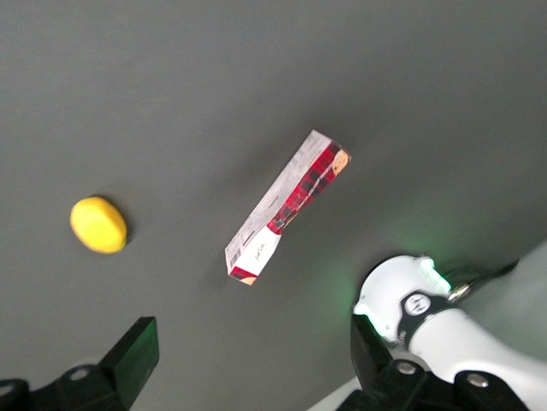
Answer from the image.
**Question:** Depth estimate for the spot at <65, 308>, please.
Options: 147.6 centimetres | 53.9 centimetres | 89.2 centimetres
**Answer:** 53.9 centimetres

**Question:** Depth estimate for the spot at <273, 17>, please.
Options: 191.6 centimetres | 43.5 centimetres | 91.3 centimetres
**Answer:** 43.5 centimetres

**Question:** Depth estimate for the spot at <209, 382>, please.
Options: 65.8 centimetres | 137.2 centimetres
**Answer:** 65.8 centimetres

